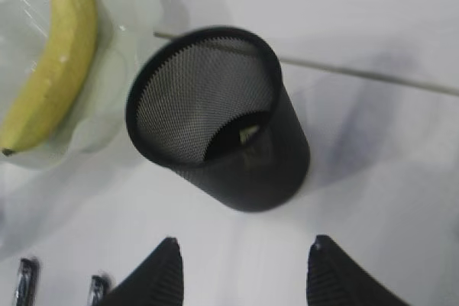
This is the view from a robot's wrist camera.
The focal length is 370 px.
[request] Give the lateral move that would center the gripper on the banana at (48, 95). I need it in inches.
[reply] Left: 6.3 inches
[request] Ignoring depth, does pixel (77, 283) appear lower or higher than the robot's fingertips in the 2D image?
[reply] Lower
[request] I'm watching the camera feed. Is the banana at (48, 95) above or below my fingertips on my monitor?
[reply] Above
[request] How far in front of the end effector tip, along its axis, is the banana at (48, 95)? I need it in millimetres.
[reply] 222 millimetres
